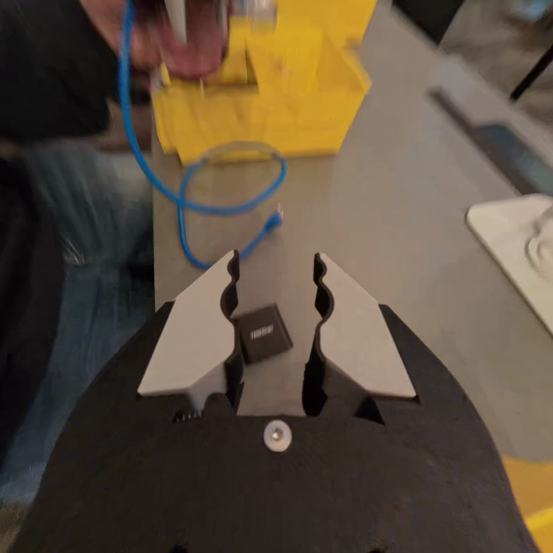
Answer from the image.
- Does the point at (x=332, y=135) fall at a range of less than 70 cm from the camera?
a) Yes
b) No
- a
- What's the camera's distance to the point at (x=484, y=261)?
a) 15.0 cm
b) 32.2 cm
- b
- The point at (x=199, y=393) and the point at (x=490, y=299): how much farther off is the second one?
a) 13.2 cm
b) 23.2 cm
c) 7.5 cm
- b
